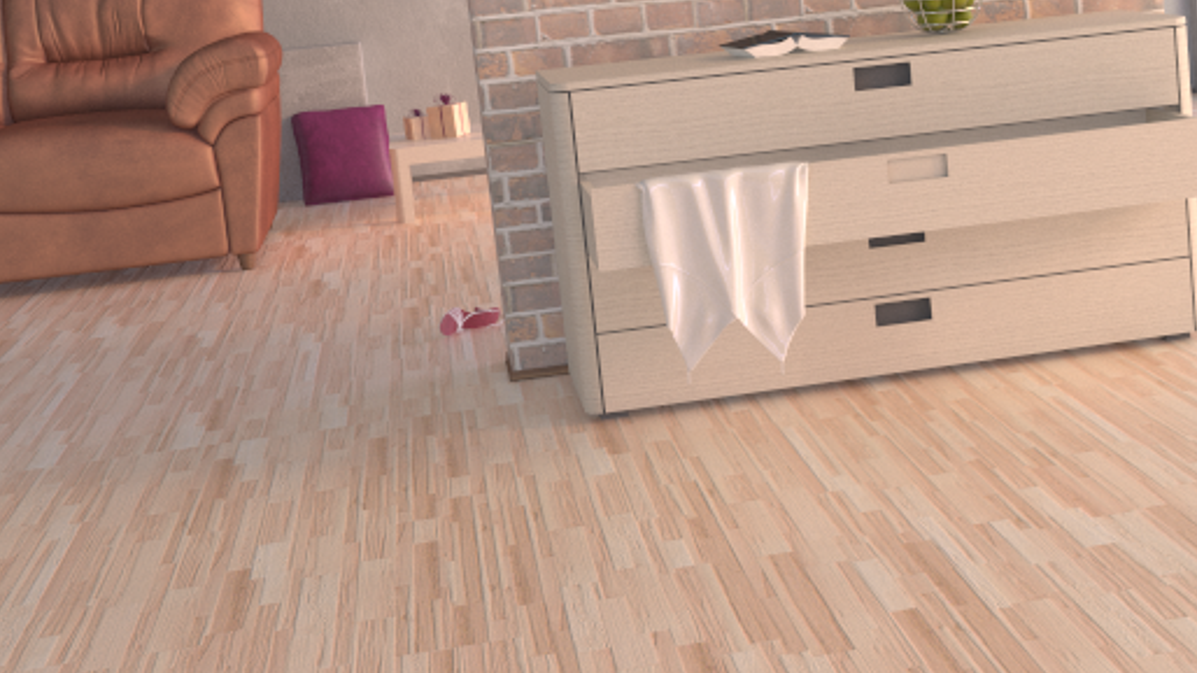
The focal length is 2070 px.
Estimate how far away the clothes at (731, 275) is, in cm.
349.9
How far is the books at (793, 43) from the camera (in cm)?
384.9
